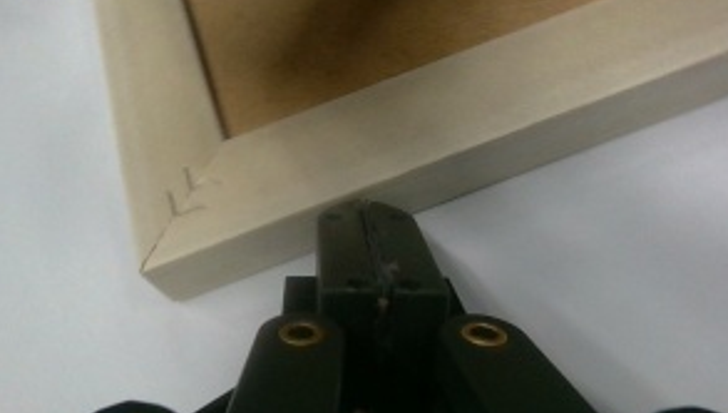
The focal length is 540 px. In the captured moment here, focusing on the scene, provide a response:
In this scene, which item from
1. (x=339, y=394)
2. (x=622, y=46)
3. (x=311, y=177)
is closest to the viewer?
(x=339, y=394)

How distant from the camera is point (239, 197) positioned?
4.24 inches

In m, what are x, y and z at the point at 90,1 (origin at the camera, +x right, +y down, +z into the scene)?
(-0.092, -0.069, 0.174)

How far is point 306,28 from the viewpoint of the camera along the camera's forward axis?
0.534 ft

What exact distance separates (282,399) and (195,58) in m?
0.115

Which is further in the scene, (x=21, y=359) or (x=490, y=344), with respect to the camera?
(x=21, y=359)

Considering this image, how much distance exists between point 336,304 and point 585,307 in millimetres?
63

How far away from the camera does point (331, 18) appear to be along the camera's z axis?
0.164 meters

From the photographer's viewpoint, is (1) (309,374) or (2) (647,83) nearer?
(1) (309,374)

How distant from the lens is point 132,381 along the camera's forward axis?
11.2 centimetres

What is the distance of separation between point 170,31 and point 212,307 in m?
0.094

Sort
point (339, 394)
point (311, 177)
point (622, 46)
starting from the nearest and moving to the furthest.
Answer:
point (339, 394) → point (311, 177) → point (622, 46)

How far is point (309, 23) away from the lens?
16.4cm

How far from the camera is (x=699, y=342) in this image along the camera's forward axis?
110 millimetres

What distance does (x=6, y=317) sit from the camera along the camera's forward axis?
0.400ft

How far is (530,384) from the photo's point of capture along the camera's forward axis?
0.064 metres

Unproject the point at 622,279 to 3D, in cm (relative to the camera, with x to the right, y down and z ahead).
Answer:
(5.3, 1.5, 11.8)

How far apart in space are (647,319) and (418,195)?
0.052 meters

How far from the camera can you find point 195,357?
0.380ft

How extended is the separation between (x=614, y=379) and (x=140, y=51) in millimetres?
145

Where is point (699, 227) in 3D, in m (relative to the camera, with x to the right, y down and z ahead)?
(0.070, 0.005, 0.121)

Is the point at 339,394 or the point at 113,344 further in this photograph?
the point at 113,344

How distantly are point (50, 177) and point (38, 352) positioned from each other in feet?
0.162
